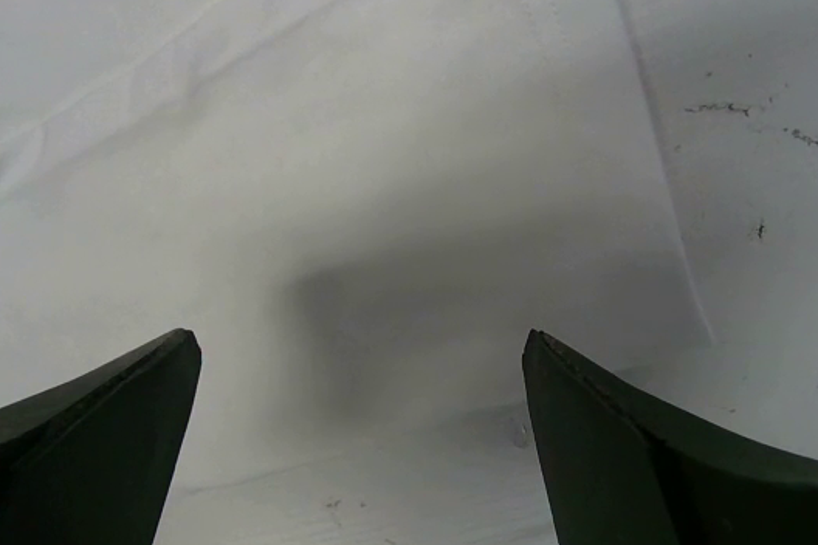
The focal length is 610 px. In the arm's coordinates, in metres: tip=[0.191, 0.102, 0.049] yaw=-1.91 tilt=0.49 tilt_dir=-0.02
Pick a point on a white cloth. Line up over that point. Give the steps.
White cloth: pixel (388, 166)
Spot straight below the gripper: (387, 282)
Gap right in the image ≈ 0.000 m
Gap up in the image ≈ 0.036 m
Image right, in the arm's axes = (cos(yaw), sin(yaw)) = (cos(-1.91), sin(-1.91)) = (-0.333, -0.943)
Image up, in the arm's axes = (-sin(yaw), cos(yaw)) = (0.943, -0.333)
Move = gap right × image right + gap up × image up = 0.000 × (-0.333, -0.943) + 0.036 × (0.943, -0.333) = (0.034, -0.012) m
Goal = tip + move = (0.191, 0.102) + (0.034, -0.012) = (0.225, 0.090) m
Length of the move = √(0.034² + (-0.012)²) = 0.036 m
Lined up to begin with (within 0.02 m)? 0.036 ≥ 0.02, so no
